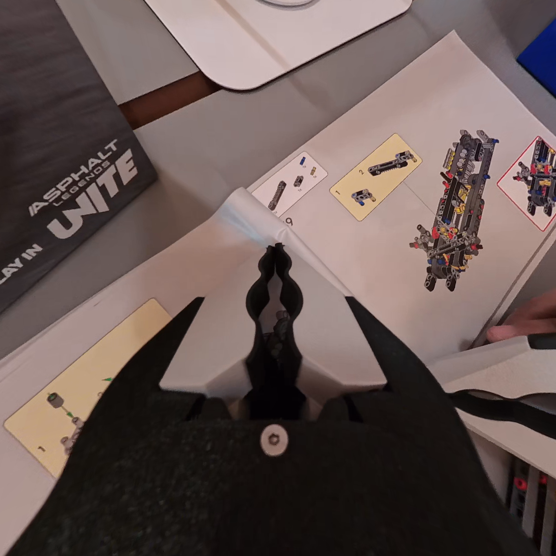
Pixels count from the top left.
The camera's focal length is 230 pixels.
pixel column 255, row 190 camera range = 16 cm
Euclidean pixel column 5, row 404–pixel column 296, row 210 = 19 cm
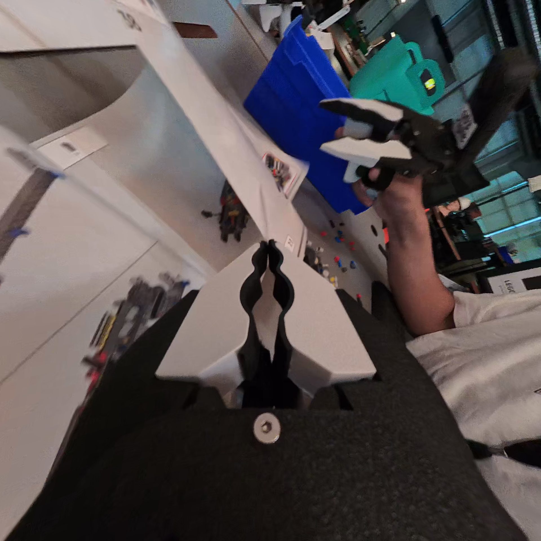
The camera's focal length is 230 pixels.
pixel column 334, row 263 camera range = 39 cm
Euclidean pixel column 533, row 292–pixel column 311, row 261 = 42 cm
